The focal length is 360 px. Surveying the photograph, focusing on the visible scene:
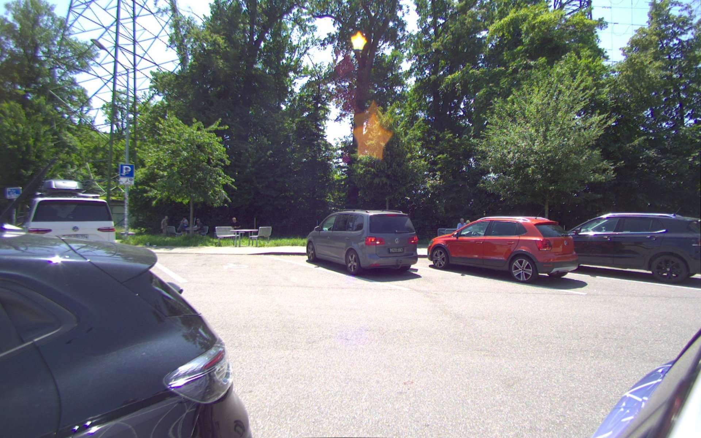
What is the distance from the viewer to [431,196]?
2500 centimetres

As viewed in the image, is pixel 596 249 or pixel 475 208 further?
pixel 475 208

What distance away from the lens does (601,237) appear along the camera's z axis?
31.0ft

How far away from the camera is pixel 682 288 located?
7.56 m

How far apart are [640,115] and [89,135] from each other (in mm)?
62694

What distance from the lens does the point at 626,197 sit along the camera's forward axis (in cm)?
2334

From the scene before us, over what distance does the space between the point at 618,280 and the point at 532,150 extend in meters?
10.0

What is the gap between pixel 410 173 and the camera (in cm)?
1785

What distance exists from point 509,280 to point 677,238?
156 inches

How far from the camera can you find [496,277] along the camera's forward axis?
8.72m

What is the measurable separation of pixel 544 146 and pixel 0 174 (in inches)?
1434

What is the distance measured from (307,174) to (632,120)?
2248cm

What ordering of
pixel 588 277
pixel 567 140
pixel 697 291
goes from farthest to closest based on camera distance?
pixel 567 140 → pixel 588 277 → pixel 697 291

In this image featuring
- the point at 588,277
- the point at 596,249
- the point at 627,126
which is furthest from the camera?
the point at 627,126

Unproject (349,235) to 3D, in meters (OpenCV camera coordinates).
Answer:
(0.10, 0.52, 9.44)

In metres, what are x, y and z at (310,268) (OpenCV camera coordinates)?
(-0.95, 1.42, 9.92)

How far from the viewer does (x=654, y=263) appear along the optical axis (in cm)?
876

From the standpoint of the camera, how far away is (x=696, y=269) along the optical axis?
318 inches

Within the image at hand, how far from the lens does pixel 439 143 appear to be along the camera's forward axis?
31.1 meters

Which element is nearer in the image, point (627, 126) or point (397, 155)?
point (397, 155)

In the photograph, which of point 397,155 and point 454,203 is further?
point 454,203

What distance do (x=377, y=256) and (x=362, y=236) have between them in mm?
659

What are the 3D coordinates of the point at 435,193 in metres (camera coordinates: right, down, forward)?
(6.19, -1.43, 24.99)
